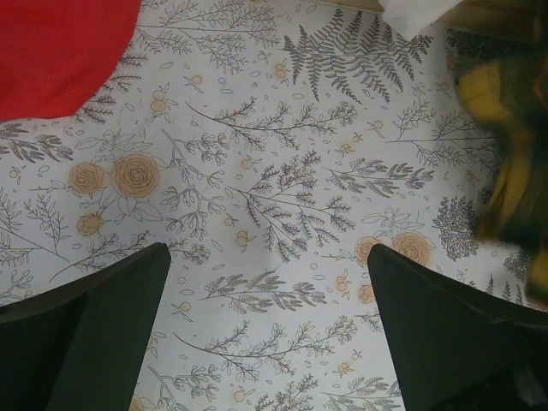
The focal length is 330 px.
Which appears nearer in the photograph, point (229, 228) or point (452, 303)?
point (452, 303)

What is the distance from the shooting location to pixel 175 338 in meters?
0.279

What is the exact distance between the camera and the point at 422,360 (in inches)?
3.89

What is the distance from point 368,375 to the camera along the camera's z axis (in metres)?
0.300

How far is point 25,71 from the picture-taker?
25.0 centimetres

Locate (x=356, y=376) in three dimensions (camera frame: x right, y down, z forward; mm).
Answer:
(73, 150, 299)

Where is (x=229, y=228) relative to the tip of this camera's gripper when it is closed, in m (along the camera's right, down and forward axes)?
(-0.038, -0.003, 0.145)

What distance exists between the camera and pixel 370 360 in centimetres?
30.2

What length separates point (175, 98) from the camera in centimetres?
29.8

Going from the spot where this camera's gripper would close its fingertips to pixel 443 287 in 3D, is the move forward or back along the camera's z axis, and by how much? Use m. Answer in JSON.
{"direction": "back", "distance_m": 0.054}

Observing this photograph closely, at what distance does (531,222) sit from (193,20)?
352 mm

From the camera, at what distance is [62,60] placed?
260mm

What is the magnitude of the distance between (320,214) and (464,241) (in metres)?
0.149

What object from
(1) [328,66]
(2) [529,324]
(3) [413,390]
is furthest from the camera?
(1) [328,66]

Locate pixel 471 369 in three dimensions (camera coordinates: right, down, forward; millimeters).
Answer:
(44, 36, 74)

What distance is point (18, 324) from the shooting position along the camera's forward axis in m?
0.064

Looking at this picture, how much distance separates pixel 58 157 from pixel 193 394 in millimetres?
231

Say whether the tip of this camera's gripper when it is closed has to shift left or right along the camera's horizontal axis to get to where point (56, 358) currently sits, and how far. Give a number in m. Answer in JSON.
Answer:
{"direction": "left", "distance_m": 0.046}

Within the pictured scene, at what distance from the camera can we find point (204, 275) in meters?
0.288

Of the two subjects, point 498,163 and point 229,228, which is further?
point 498,163

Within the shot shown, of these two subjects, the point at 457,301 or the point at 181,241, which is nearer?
the point at 457,301

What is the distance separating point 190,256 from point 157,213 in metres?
0.047

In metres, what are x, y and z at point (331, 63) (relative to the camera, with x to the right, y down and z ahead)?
(0.054, -0.143, 0.323)

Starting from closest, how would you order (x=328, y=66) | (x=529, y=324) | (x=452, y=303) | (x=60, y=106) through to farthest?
(x=529, y=324)
(x=452, y=303)
(x=60, y=106)
(x=328, y=66)

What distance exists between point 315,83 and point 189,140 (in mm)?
131

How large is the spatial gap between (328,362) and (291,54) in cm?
28.9

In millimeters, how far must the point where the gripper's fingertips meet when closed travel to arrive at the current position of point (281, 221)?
153
